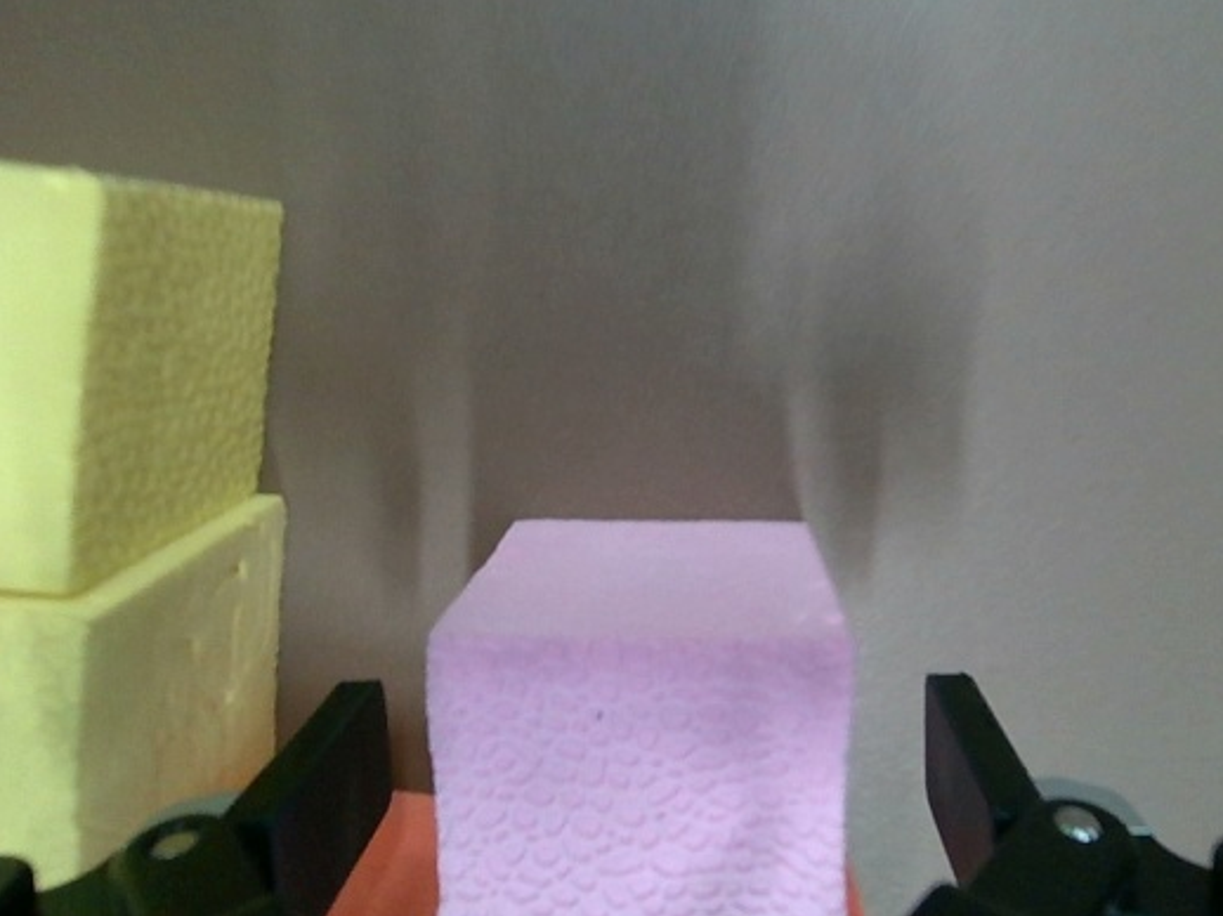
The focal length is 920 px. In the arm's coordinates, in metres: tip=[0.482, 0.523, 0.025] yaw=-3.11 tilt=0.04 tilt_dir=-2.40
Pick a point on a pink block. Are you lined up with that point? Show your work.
Pink block: pixel (643, 733)
Going straight down, the gripper lands at: (658, 688)
Gap right in the picture ≈ -0.001 m
Gap up in the picture ≈ 0.009 m (measured parallel to the ground, though from here the point appears below the landing spot)
Picture right, in the arm's axes = (cos(yaw), sin(yaw)) = (cos(-3.11), sin(-3.11)) = (-1.000, -0.032)
Picture up, in the arm's axes = (-sin(yaw), cos(yaw)) = (0.032, -1.000)
Move = gap right × picture right + gap up × picture up = -0.001 × (-1.000, -0.032) + 0.009 × (0.032, -1.000) = (0.001, -0.009) m
New position = tip + move = (0.482, 0.523) + (0.001, -0.009) = (0.483, 0.514) m
Length of the move = √(0.001² + (-0.009)²) = 0.009 m
Lined up (within 0.02 m)? 0.009 < 0.02, so yes
